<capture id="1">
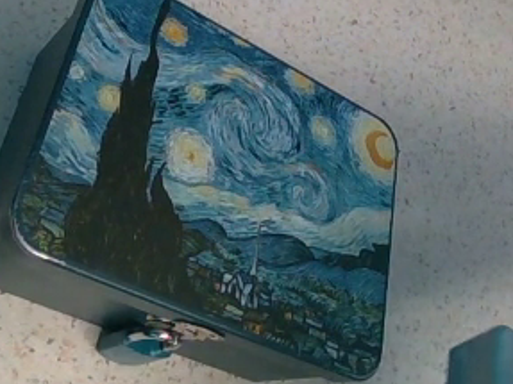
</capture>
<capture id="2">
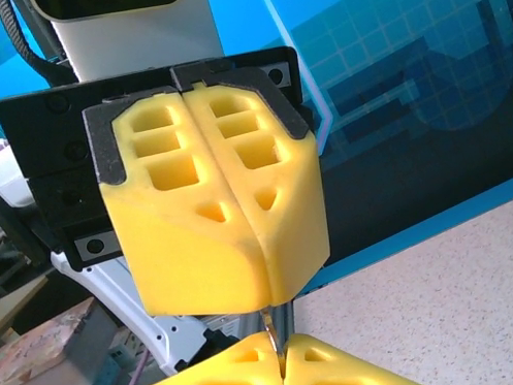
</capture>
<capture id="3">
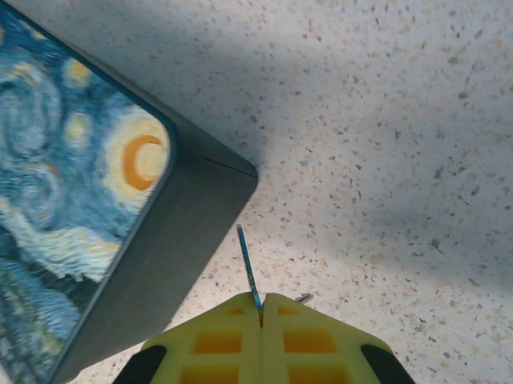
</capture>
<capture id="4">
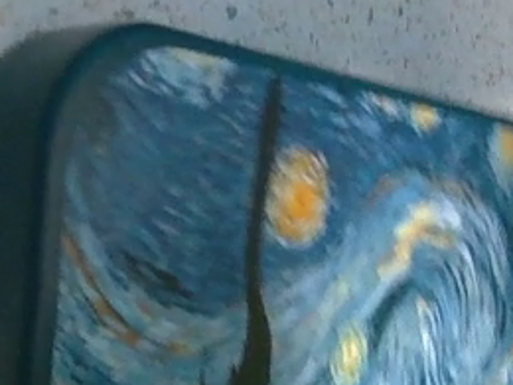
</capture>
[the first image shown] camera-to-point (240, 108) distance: 30.2 centimetres
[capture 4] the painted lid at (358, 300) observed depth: 11.2 centimetres
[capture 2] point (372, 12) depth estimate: 64.1 centimetres
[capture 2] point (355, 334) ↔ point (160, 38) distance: 53.3 centimetres
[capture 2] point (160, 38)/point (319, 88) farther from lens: point (319, 88)
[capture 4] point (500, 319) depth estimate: 15.5 centimetres
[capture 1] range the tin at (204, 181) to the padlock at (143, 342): 7.6 centimetres
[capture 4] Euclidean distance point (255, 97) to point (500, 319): 8.7 centimetres
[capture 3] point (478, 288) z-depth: 13.1 centimetres
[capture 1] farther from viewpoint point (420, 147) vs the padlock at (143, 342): point (420, 147)
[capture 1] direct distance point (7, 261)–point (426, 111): 34.7 centimetres
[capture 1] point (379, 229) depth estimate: 33.5 centimetres
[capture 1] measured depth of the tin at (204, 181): 28.1 centimetres
